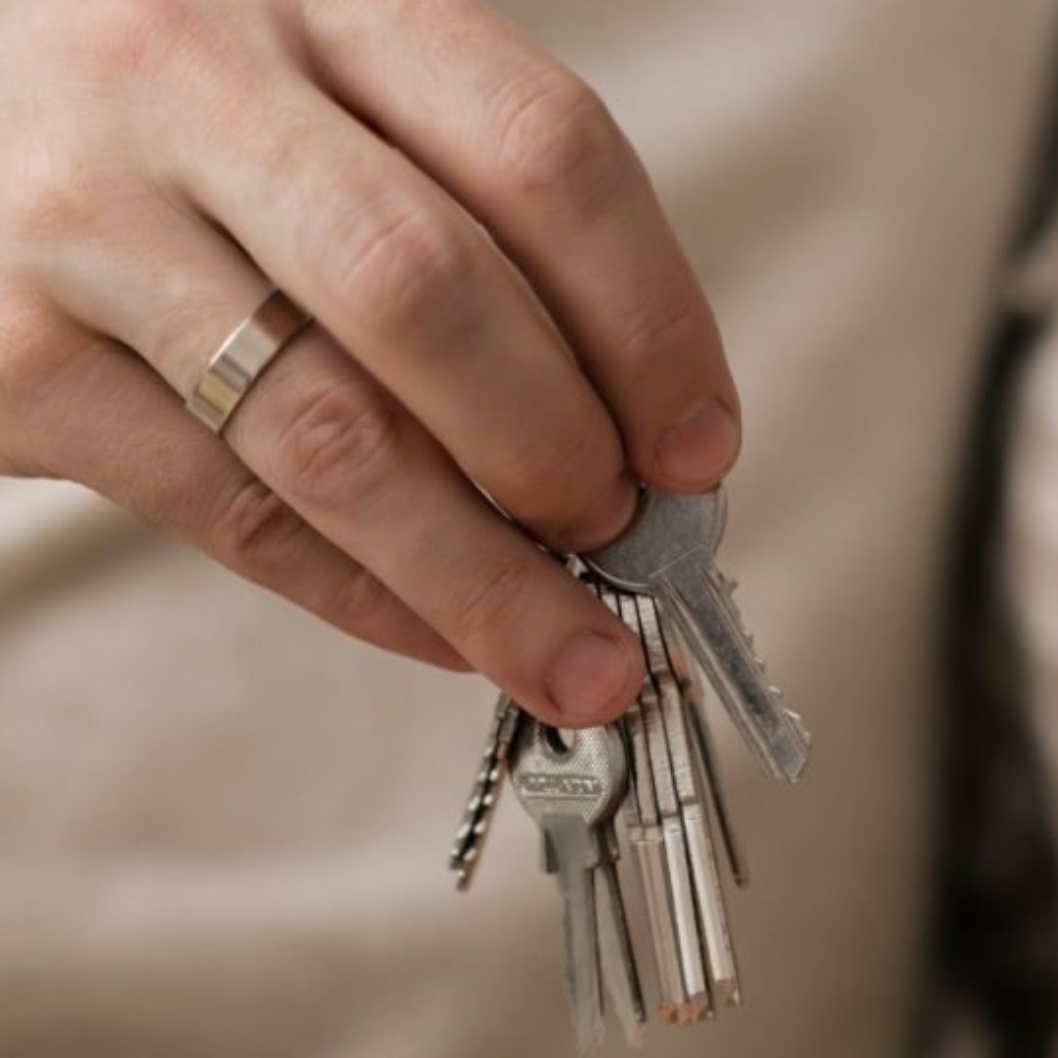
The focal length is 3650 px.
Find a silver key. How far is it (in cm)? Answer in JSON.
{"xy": [665, 821], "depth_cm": 52.1}
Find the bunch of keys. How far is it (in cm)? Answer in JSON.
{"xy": [644, 783], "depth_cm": 52.1}
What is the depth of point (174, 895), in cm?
73.5
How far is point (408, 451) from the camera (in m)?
0.484
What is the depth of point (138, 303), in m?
0.480
